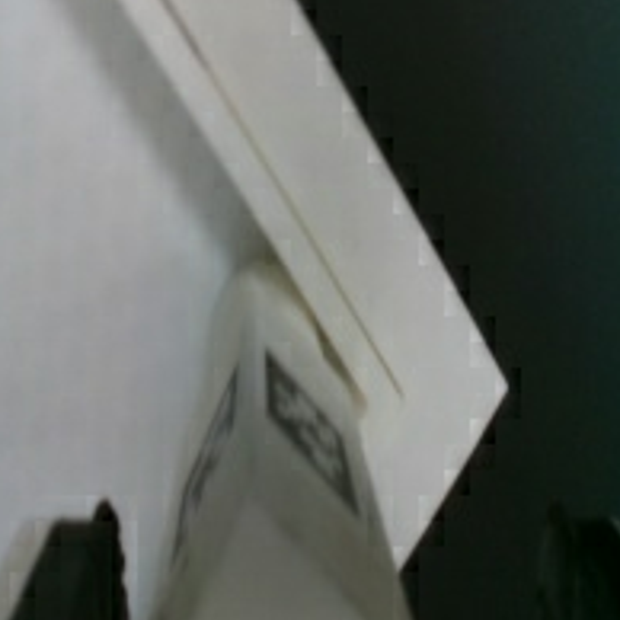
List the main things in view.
pale tapered object with tags, white board with a raised edge, dark gripper tips, dark background

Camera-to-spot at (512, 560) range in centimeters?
17.8 cm

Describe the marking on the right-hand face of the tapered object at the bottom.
It has a dark rectangular tag with a blocky light pattern, like a fiducial marker.

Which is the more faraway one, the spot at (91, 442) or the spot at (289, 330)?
the spot at (91, 442)

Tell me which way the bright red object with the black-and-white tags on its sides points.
The object with the tags is whitish rather than red, and it points toward the top of the photo.

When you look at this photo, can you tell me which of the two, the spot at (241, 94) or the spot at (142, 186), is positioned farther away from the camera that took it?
the spot at (142, 186)

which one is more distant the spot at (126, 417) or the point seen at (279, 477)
the spot at (126, 417)

